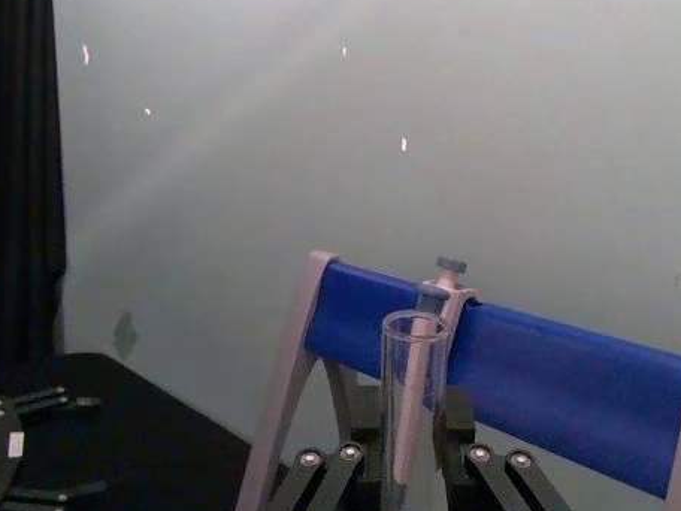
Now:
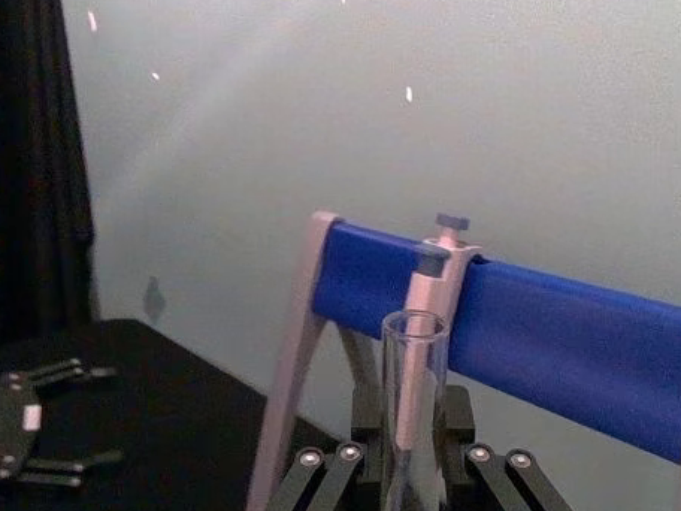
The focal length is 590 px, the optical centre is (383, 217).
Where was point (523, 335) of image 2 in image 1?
[515, 374]
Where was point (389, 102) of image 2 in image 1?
[383, 151]
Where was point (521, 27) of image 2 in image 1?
[514, 89]
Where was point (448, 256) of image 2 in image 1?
[447, 296]
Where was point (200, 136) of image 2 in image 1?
[189, 173]
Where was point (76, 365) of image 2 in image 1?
[61, 393]
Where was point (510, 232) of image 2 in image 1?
[496, 279]
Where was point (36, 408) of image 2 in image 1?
[20, 436]
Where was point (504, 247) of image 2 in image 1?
[489, 293]
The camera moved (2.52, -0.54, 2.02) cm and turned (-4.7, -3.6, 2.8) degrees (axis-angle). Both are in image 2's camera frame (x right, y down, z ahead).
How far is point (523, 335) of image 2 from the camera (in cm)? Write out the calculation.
Same point in image 1: (515, 374)
Lens distortion: small
With the camera's turn undone = (515, 374) rotated by (4.7, 3.6, -2.8) degrees = (558, 318)
Shift in x = 558 - 523 = 35 px
Pixels from centre = 558 - 383 = 175 px
Depth = (focal length · move right - pixels from centre · move ahead) / shift = (590 · 2.52 - 175 · 2.02) / 35 = (1486.8 - 353.5) / 35 = 1133.3 / 35 = 32.4 cm
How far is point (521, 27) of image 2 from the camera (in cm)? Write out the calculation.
Same point in image 1: (514, 89)
Lens distortion: small
With the camera's turn undone = (514, 89) rotated by (4.7, 3.6, -2.8) degrees = (549, 27)
Shift in x = 549 - 521 = 28 px
Pixels from centre = 549 - 383 = 166 px
Depth = (focal length · move right - pixels from centre · move ahead) / shift = (590 · 2.52 - 166 · 2.02) / 28 = (1486.8 - 335.32) / 28 = 1151.48 / 28 = 41.1 cm
